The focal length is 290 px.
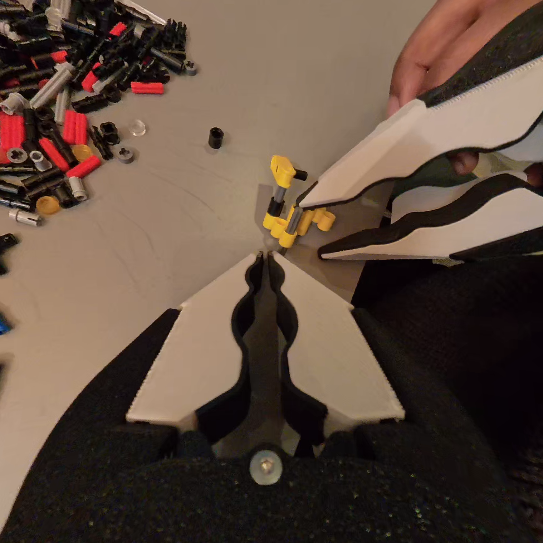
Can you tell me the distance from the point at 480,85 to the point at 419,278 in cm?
12.9

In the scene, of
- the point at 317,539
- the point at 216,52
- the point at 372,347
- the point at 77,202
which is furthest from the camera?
the point at 216,52

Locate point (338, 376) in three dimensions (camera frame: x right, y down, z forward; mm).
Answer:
(17, 27, 72)

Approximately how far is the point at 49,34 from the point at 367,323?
7.65 inches

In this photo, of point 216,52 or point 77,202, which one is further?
point 216,52

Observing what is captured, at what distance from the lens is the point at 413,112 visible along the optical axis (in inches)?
4.43

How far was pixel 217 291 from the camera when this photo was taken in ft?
0.340

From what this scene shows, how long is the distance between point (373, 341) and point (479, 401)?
11.0 cm

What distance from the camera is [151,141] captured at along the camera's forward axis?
0.502ft

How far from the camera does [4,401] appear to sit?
0.359ft

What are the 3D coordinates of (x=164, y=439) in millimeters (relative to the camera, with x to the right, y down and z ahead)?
(-22, 35, 58)

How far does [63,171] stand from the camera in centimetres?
13.3

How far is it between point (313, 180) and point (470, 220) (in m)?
0.086

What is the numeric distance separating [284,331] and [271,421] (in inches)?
2.29

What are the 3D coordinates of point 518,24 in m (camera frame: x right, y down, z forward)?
(0.080, -0.079, 0.098)

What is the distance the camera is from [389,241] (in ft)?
0.477

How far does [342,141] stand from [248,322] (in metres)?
0.147

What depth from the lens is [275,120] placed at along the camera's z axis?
0.181m

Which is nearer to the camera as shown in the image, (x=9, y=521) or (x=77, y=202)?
(x=9, y=521)

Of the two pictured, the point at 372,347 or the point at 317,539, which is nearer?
the point at 317,539

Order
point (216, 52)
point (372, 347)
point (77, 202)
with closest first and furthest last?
point (372, 347), point (77, 202), point (216, 52)

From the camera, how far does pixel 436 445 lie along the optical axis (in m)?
0.058

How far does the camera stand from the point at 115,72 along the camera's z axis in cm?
15.0
